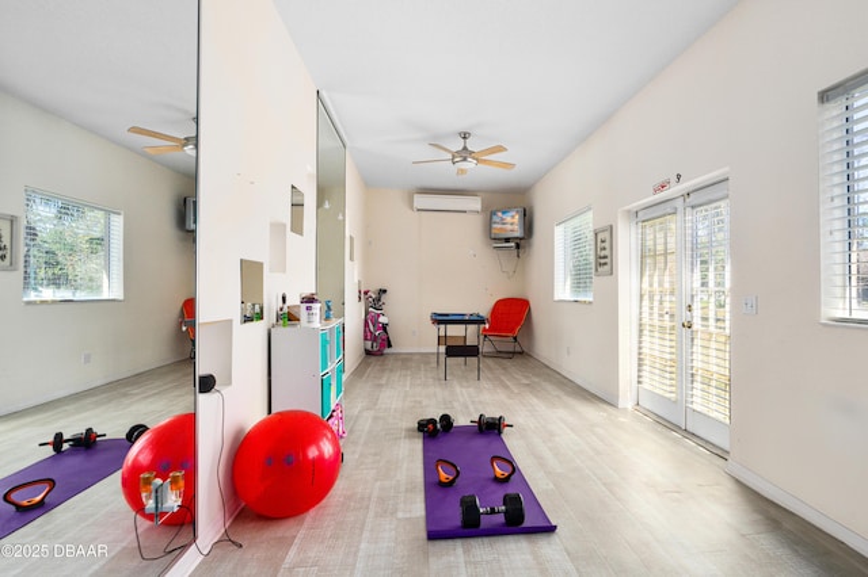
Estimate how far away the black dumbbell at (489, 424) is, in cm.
303.9
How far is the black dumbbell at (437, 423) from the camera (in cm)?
303.7
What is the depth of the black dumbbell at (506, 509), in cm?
181.5
